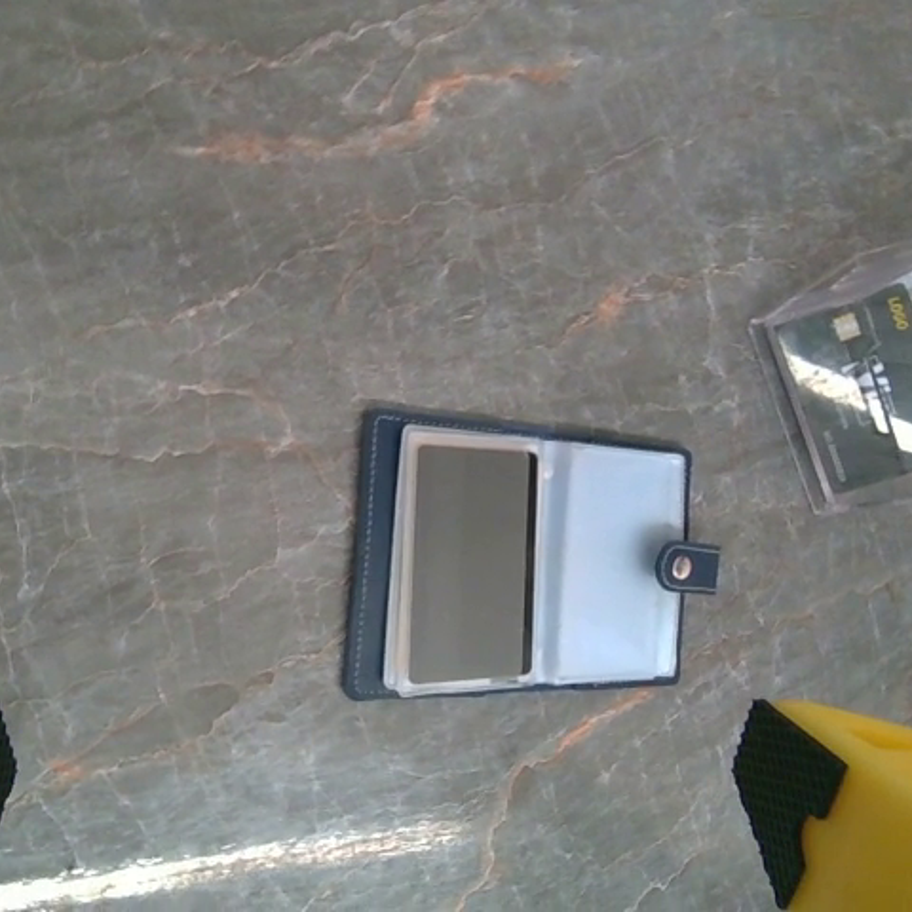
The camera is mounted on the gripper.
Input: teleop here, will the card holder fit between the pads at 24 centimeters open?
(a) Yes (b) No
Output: a
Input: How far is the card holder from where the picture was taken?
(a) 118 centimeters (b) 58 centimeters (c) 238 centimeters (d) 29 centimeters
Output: d
